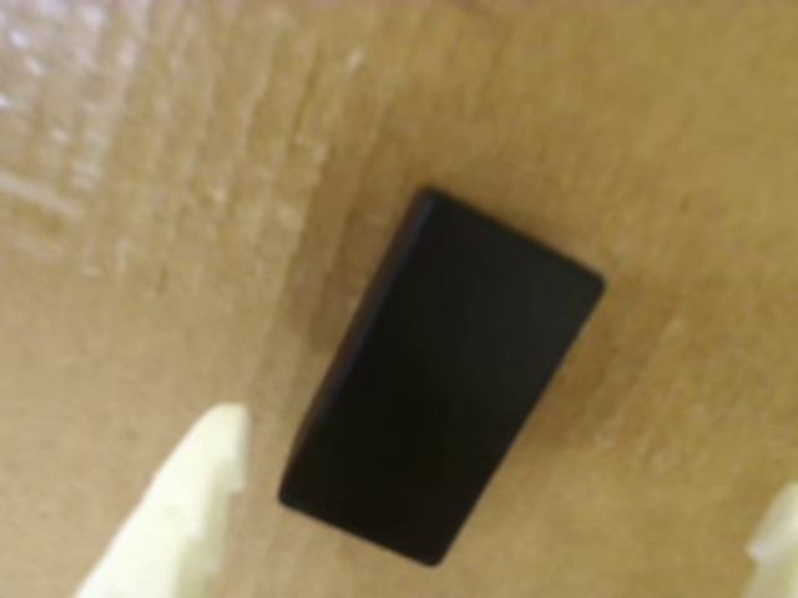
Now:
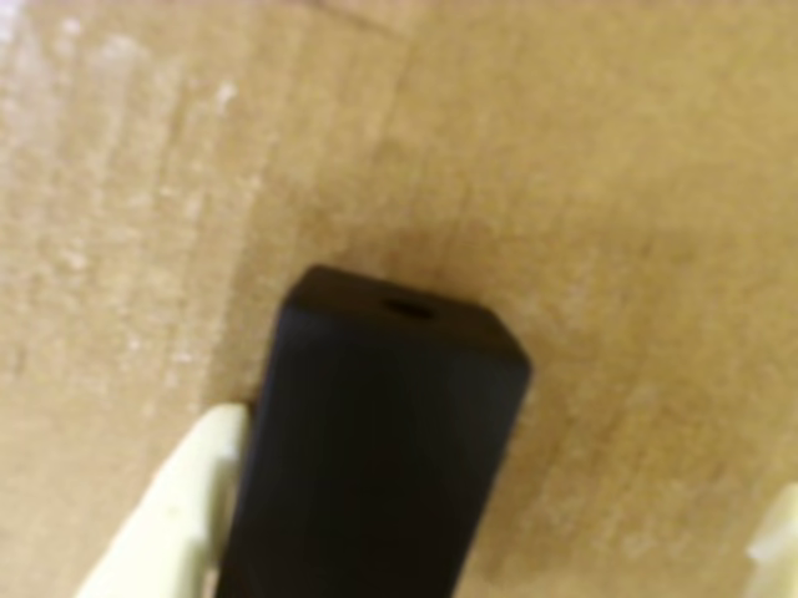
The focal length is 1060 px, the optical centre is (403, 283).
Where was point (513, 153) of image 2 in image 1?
[583, 118]
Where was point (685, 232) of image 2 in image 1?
[718, 189]
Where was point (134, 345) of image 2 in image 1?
[259, 270]
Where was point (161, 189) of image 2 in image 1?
[295, 137]
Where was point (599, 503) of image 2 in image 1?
[634, 423]
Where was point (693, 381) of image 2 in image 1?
[719, 317]
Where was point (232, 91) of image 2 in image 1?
[360, 57]
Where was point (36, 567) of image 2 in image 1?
[153, 468]
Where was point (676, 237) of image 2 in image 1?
[710, 193]
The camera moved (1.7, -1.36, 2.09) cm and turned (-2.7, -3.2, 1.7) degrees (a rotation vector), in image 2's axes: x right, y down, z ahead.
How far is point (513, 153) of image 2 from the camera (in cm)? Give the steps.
Same point in image 1: (583, 118)
Lens distortion: small
Corrected for the turn = (583, 118) rotated by (2.7, 3.2, -1.7) degrees = (641, 58)
Disparity in x = 641 - 513 = 128 px
Pixels from centre = 641 - 403 = 238 px
Depth = (focal length · move right - pixels from centre · move ahead) / disparity = (1060 · 1.7 - 238 · 2.09) / 128 = (1802 - 497.42) / 128 = 1304.58 / 128 = 10.2 cm
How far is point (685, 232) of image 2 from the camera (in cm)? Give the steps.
Same point in image 1: (718, 189)
Lens distortion: small
Corrected for the turn = (718, 189) rotated by (2.7, 3.2, -1.7) degrees = (782, 126)
Disparity in y = 126 - 232 = -106 px
Pixels from centre = 126 - 283 = -157 px
Depth = (focal length · move down - pixels from centre · move ahead) / disparity = (1060 · (-1.36) - (-157) · 2.09) / (-106) = (-1441.6 - (-328.13)) / (-106) = -1113.47 / (-106) = 10.5 cm
